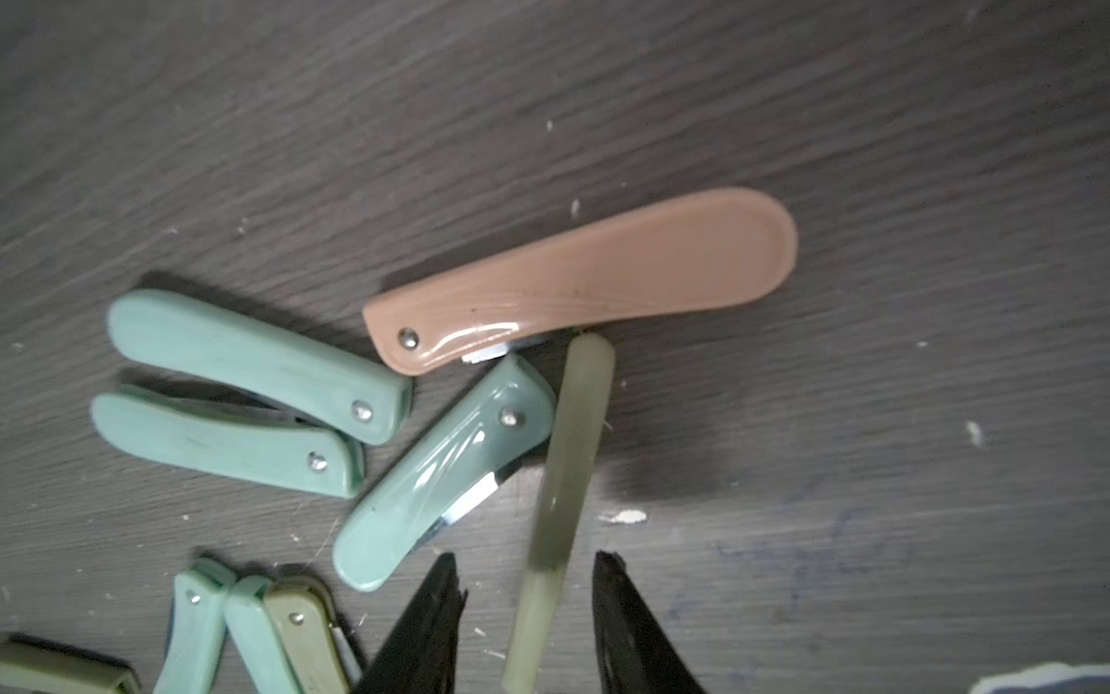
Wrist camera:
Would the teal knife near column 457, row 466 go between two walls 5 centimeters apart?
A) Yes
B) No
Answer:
A
